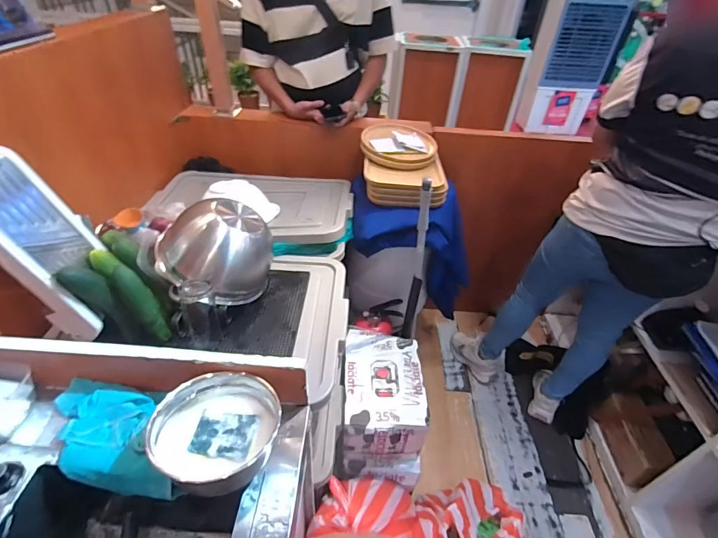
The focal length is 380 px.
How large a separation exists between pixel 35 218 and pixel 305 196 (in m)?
0.710

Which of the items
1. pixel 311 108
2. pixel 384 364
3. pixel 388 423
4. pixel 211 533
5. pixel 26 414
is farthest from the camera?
pixel 311 108

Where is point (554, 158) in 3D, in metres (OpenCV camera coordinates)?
(0.706, -0.399, 1.387)

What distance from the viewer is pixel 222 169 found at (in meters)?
1.514

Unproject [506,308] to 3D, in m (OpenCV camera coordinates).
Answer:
(0.565, 0.153, 1.468)

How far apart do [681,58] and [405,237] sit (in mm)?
700

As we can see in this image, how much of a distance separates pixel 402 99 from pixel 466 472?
6.615 feet

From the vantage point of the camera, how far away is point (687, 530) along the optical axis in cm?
118.4

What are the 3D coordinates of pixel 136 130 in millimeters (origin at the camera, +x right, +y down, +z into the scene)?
(-648, -401, 1105)

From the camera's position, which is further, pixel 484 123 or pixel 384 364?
pixel 484 123

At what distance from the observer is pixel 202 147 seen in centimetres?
144.6

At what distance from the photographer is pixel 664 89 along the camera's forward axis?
0.798m

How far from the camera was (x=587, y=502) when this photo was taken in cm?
130.5

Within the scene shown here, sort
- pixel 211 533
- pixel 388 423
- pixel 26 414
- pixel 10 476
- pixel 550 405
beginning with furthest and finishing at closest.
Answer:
pixel 550 405, pixel 388 423, pixel 211 533, pixel 26 414, pixel 10 476

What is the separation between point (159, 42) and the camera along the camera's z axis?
1.190 metres

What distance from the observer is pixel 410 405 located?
108.5cm

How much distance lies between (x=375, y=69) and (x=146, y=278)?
44.93 inches

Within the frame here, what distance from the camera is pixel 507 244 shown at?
5.227 ft

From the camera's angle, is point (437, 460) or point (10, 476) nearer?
point (10, 476)

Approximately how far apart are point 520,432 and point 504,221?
84.3cm

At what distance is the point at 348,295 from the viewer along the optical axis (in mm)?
1494

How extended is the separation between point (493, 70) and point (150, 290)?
218.2 centimetres

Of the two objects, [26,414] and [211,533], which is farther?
[211,533]
